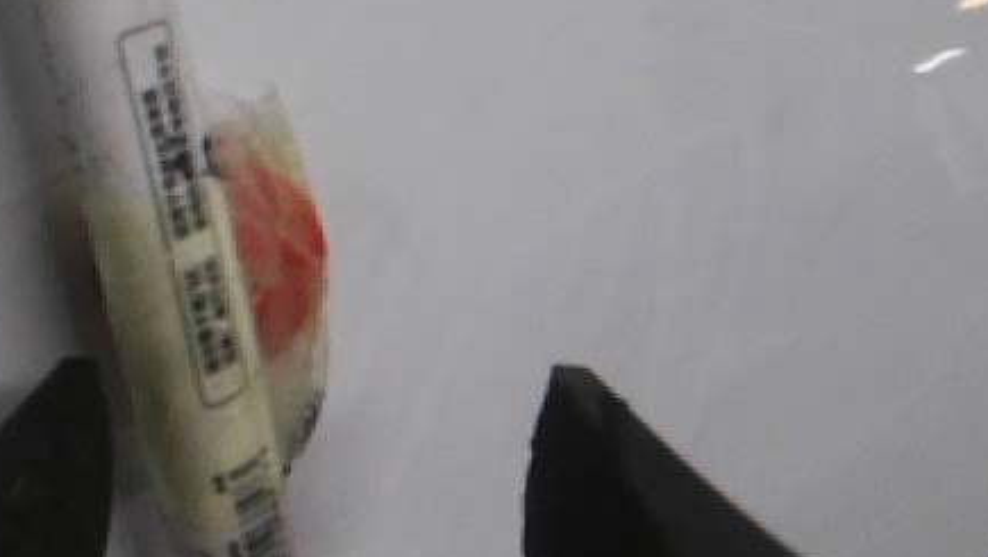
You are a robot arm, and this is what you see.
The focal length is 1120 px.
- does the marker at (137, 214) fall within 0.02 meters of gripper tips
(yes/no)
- no
